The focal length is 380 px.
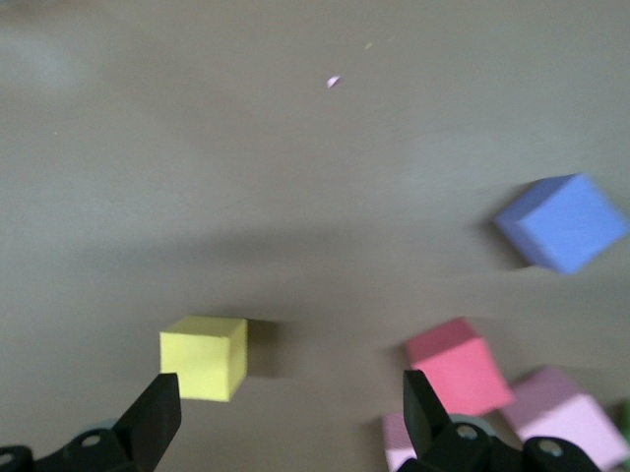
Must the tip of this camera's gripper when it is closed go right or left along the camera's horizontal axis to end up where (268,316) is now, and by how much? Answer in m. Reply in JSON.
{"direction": "left", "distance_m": 0.039}

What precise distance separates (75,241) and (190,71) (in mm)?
216

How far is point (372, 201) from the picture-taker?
1.198ft

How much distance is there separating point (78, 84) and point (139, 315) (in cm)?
24.7

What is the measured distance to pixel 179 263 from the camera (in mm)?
391

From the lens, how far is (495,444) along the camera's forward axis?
0.10 meters

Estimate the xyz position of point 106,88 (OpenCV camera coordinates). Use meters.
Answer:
(-0.215, -0.153, 0.385)

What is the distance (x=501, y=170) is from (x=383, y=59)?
0.495 ft

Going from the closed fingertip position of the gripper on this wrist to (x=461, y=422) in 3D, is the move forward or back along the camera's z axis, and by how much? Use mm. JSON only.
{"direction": "back", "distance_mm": 52}

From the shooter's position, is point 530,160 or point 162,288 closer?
point 530,160

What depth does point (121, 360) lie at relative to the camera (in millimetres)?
406

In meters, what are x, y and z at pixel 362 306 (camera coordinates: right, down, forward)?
(0.044, 0.068, 0.374)

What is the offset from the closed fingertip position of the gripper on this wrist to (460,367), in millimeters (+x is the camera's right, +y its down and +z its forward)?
(129, 48, 149)

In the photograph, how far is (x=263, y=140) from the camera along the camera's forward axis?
37.1 centimetres

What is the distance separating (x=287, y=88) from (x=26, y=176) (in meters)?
0.29

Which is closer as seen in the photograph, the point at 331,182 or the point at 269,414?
the point at 331,182

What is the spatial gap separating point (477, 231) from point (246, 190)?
0.23m

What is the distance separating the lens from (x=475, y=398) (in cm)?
31.4

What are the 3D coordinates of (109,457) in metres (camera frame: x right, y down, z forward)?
(-0.052, 0.056, 0.095)

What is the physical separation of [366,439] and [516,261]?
0.23 metres

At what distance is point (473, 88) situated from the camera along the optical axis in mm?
347

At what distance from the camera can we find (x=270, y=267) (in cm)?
38.1

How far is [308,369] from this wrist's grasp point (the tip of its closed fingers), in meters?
0.23

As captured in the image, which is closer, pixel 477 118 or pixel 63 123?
pixel 477 118

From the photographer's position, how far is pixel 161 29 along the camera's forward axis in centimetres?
37.4
